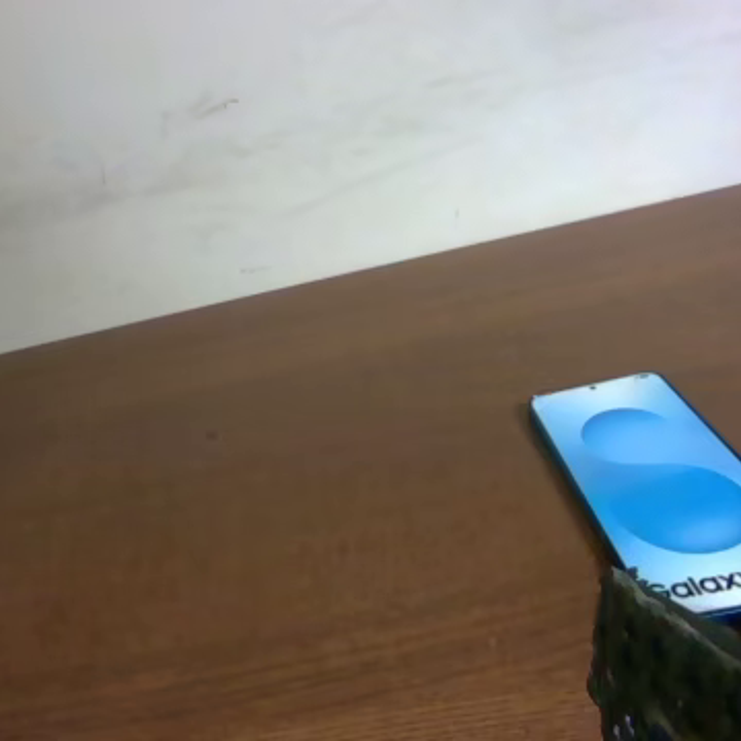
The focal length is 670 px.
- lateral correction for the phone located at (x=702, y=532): right
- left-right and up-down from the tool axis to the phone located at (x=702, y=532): right 0.176 m, down 0.112 m
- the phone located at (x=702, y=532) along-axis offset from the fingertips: 0.152 m
